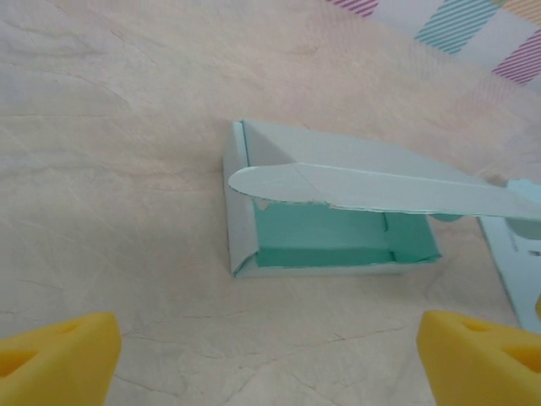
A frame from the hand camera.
depth to the box near (325, 228):
10.6in
camera range to point (254, 187):
5.1in
point (214, 330) range from camera:
8.0in
range to point (148, 234):
8.5in
depth to point (527, 340):
2.8in
